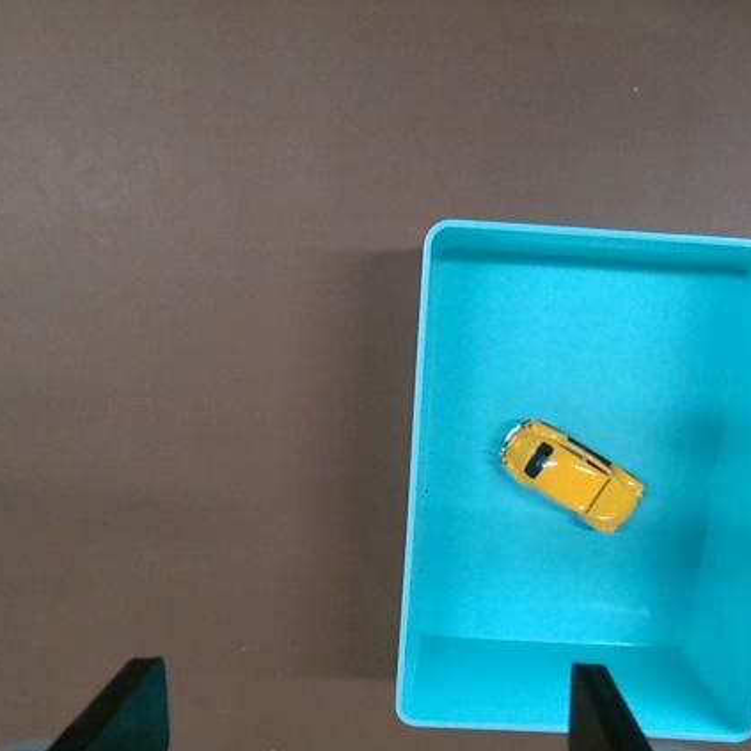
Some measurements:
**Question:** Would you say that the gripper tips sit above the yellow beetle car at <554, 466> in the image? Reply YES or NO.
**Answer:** NO.

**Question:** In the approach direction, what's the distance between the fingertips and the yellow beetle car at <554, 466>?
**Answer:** In the pointing direction, the distance still to close between the jaws and the yellow beetle car at <554, 466> is 31.2 cm.

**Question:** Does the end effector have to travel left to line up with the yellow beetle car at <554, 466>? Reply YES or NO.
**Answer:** NO

